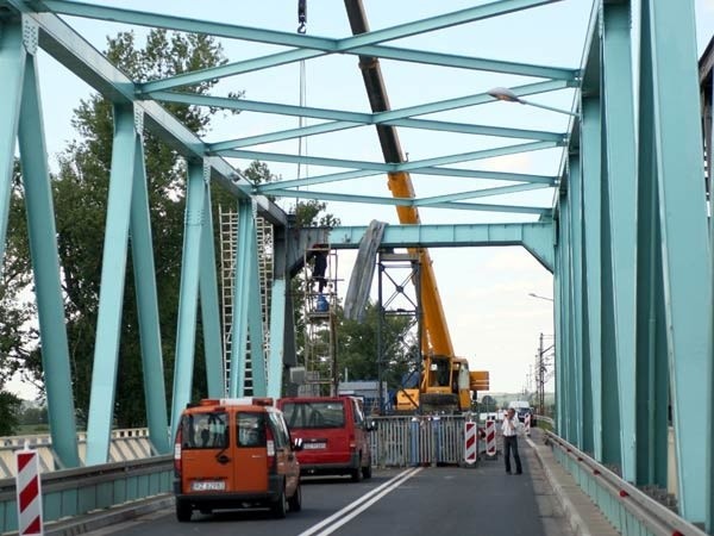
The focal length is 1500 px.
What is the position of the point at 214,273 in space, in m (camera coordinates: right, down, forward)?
(-2.91, 0.11, 30.62)

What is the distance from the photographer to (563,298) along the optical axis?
3691 cm

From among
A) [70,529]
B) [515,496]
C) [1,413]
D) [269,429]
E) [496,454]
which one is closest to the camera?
[70,529]

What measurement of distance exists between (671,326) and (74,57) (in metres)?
12.4

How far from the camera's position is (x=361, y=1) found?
3241 centimetres

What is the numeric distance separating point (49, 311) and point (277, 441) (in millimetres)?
3870

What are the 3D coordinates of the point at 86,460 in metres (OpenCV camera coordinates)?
(-4.03, 2.86, 22.31)

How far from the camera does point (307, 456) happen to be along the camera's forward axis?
102ft

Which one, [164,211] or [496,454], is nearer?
[496,454]

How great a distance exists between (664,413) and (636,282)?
126 cm

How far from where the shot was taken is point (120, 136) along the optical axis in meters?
24.1

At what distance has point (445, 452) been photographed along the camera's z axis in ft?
129

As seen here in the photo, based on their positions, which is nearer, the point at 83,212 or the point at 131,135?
the point at 131,135

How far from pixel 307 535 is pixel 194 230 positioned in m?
12.6

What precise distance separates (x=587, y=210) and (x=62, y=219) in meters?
42.6

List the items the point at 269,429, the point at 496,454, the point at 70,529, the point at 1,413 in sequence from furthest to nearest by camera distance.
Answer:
the point at 1,413 → the point at 496,454 → the point at 269,429 → the point at 70,529

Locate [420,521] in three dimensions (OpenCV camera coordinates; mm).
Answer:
(837, 3323, 19672)

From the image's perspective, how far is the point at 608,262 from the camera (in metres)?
19.2

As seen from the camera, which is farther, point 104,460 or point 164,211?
point 164,211

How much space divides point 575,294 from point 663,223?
16899mm

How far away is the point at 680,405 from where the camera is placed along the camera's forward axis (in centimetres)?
1054

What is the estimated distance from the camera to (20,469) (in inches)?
488

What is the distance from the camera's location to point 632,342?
53.6 ft
